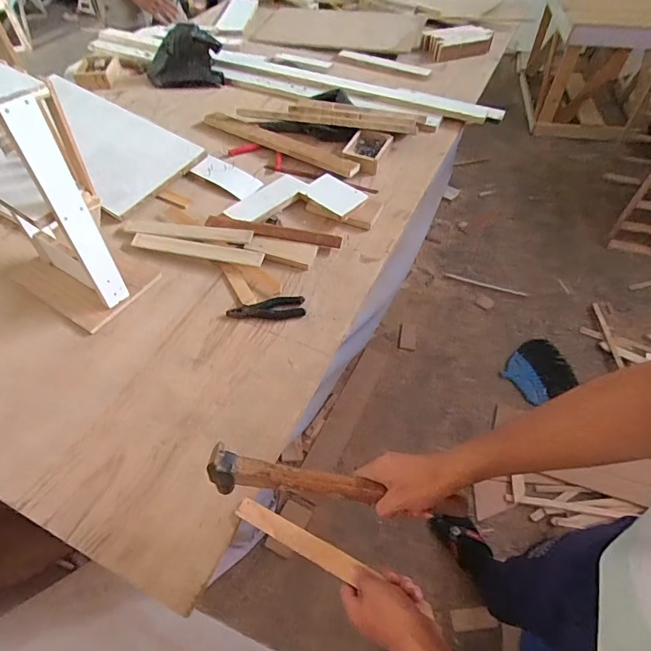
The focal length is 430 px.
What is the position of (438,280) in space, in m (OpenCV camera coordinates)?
(0.486, -0.195, 1.830)

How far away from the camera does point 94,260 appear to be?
73.9cm

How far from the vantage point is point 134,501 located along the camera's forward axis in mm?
623

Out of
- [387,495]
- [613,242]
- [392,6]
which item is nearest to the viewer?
[387,495]

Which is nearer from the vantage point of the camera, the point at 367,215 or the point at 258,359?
the point at 258,359

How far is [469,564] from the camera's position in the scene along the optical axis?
118.0 cm

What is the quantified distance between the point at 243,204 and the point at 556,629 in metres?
1.299

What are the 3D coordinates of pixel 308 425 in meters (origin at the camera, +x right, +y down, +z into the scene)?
(-0.057, 0.338, 1.435)

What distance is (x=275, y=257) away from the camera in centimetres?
88.1

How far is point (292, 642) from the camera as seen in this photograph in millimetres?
1129

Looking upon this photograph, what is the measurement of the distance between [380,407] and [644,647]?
1218mm

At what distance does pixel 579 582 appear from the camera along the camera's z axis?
1.082 m

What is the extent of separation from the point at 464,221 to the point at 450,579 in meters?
1.541

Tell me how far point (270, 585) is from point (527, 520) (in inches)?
30.72

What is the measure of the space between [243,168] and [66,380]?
64.2 centimetres

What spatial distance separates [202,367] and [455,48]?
59.92 inches

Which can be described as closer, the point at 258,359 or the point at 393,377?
the point at 258,359

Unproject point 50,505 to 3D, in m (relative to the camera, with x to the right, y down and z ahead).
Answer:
(-0.393, 0.257, 0.608)

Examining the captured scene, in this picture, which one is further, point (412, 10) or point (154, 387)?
point (412, 10)

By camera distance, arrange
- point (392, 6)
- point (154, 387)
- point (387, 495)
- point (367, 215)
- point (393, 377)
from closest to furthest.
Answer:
1. point (387, 495)
2. point (154, 387)
3. point (367, 215)
4. point (393, 377)
5. point (392, 6)

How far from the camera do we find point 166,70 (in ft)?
4.484

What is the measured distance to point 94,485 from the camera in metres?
0.631

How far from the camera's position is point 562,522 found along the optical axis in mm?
1253
